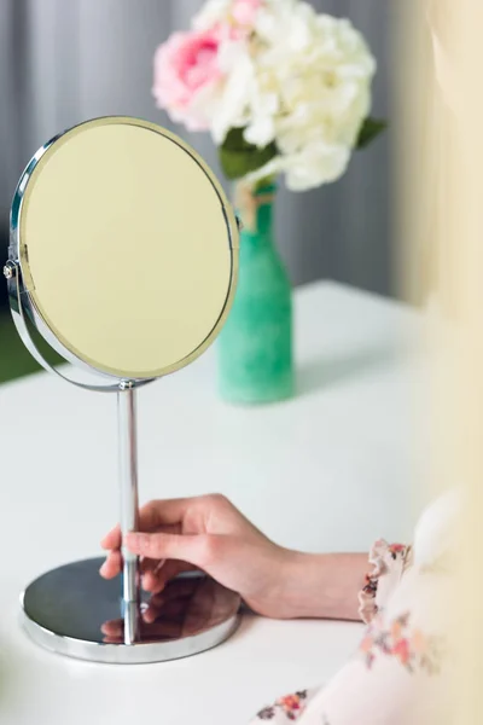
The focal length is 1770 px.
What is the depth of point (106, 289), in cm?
111.0
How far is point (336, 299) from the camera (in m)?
1.87
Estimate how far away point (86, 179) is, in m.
1.09
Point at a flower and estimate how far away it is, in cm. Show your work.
Position in the image: (310, 94)
Edges: (308, 186), (310, 7)
Size in the image = sqrt((310 - 308)^2 + (186 - 7)^2) = 179 px
Physical size: about 15.0 cm
Depth = focal length * physical size / size in the image = 1770 * 15.0 / 179 = 148.3 cm
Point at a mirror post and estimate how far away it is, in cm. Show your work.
Position in the image: (129, 508)
Edges: (127, 382), (132, 643)
Size in the image = sqrt((132 - 127)^2 + (643 - 382)^2) = 261 px
Physical size: about 17.2 cm
Depth = focal length * physical size / size in the image = 1770 * 17.2 / 261 = 116.6 cm
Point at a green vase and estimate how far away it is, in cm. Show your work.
Position in the image: (257, 314)
Edges: (255, 401), (262, 186)
Size in the image = sqrt((262 - 255)^2 + (401 - 186)^2) = 215 px
Physical size: about 19.1 cm
Depth = focal length * physical size / size in the image = 1770 * 19.1 / 215 = 157.2 cm
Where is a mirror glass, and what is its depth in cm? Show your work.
Position in the image: (127, 248)
Edges: (95, 120), (158, 376)
Size in the image = sqrt((158 - 95)^2 + (376 - 120)^2) = 264 px
Physical size: about 16.6 cm
Depth = focal length * physical size / size in the image = 1770 * 16.6 / 264 = 111.3 cm
